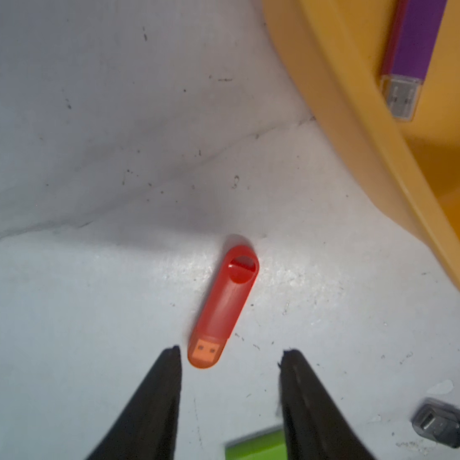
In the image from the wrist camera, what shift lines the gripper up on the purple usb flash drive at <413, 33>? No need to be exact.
right: 0.07 metres / up: 0.09 metres

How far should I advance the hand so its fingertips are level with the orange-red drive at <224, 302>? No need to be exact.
0.04 metres

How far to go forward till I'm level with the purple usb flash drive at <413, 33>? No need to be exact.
0.06 metres

